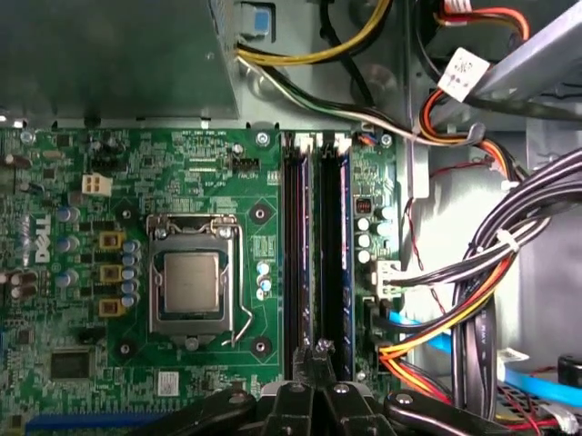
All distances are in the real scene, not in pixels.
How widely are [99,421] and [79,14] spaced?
19.2 centimetres

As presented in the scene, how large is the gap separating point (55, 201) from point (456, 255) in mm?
242

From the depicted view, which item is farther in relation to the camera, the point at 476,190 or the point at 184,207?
the point at 476,190

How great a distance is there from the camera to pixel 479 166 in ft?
0.761

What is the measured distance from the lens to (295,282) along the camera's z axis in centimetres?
20.5

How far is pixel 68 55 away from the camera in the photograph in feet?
0.465

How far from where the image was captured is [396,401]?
0.097 metres

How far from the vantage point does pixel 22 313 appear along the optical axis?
19.8cm

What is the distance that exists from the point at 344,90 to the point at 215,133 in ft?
0.276

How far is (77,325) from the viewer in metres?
0.199

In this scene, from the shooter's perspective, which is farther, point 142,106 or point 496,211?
point 142,106

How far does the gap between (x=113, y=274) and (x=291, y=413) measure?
0.145 meters

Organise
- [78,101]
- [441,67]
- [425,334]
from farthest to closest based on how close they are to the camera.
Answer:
1. [441,67]
2. [78,101]
3. [425,334]

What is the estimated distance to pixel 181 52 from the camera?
0.140 metres

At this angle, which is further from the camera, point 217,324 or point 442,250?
point 442,250

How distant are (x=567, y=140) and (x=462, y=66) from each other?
0.075m

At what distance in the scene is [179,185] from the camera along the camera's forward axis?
0.675 ft

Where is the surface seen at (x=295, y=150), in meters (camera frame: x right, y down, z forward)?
(0.003, -0.042, 0.208)

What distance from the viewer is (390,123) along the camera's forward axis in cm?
20.4

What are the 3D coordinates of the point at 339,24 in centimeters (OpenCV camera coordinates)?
(3.2, -12.5, 22.6)

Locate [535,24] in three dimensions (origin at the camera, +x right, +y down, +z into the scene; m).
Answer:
(0.128, -0.103, 0.186)

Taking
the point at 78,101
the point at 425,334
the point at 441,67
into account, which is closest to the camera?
the point at 425,334
